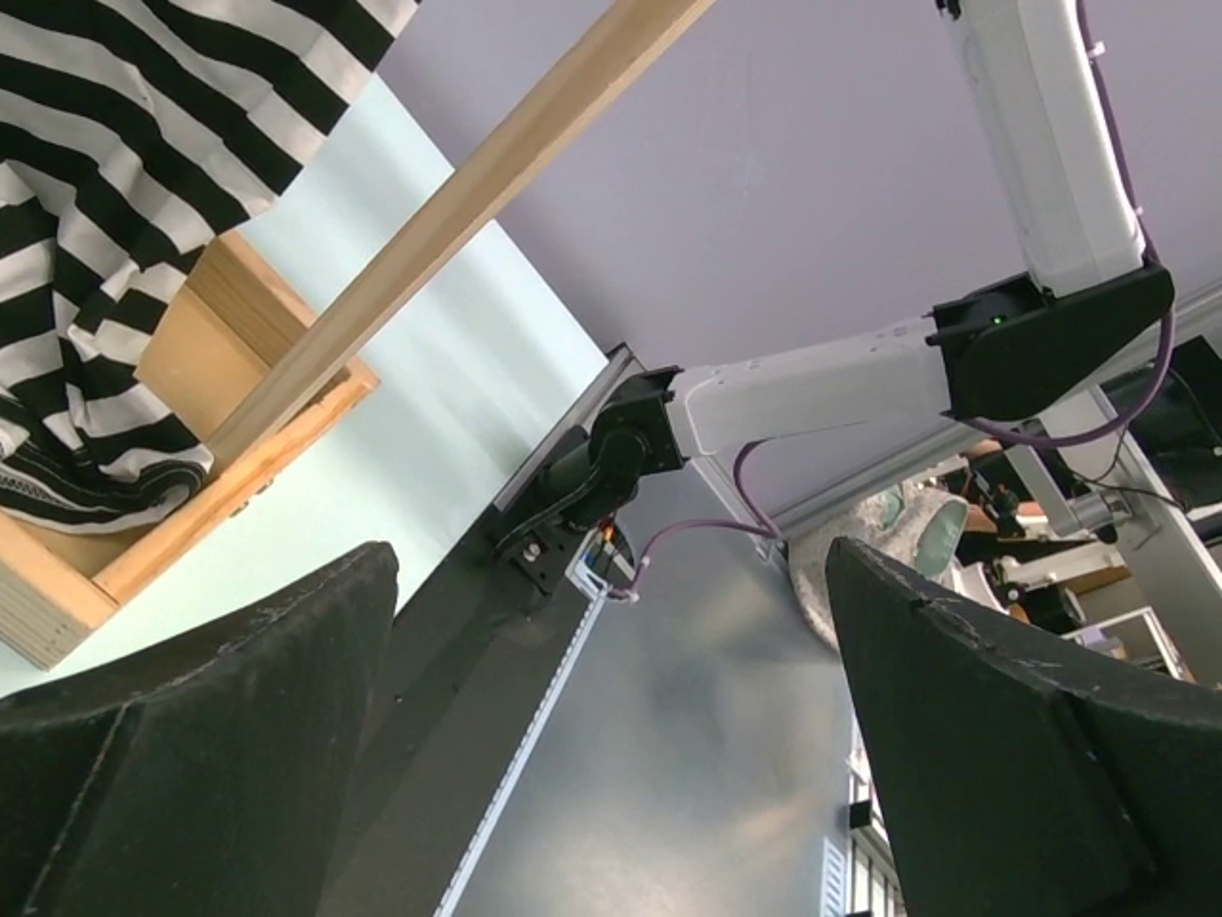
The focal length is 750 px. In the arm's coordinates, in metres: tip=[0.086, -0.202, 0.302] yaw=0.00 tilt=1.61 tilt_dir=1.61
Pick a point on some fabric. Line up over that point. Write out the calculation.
Fabric: pixel (159, 119)
Spot straight below the gripper: (79, 854)
Gap right in the image ≈ -0.130 m (measured in the arm's xy plane; from this camera angle, the point appears right of the landing spot)
Gap up in the image ≈ 0.276 m
Image right, in the arm's axes = (cos(yaw), sin(yaw)) = (cos(0.00), sin(0.00)) = (1.000, 0.000)
Image up, in the arm's axes = (-sin(yaw), cos(yaw)) = (0.000, 1.000)
Move = gap right × image right + gap up × image up = -0.130 × (1.000, 0.000) + 0.276 × (0.000, 1.000) = (-0.130, 0.276) m
Target = tip + move = (0.086, -0.202) + (-0.130, 0.276) = (-0.044, 0.074) m
Length of the move = √((-0.130)² + 0.276²) = 0.305 m
Lined up to begin with (within 0.02 m)? 0.305 ≥ 0.02, so no
